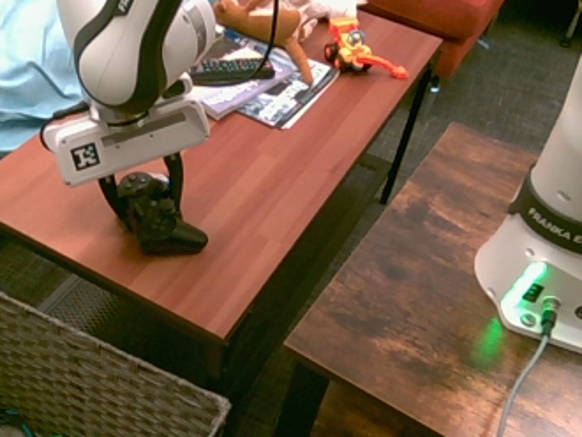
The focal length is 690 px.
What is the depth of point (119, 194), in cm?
90.7
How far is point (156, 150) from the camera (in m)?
0.89
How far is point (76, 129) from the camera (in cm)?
83.4
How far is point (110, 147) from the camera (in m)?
0.86
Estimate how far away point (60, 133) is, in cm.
83.4
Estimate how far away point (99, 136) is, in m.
0.85
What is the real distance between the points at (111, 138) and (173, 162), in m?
0.09
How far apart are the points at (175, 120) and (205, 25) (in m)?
0.16
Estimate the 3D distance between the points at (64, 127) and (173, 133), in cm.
13.6
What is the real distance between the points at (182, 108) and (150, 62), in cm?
20.9
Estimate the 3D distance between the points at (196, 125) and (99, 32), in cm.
24.7
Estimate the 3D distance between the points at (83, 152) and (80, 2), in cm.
18.5
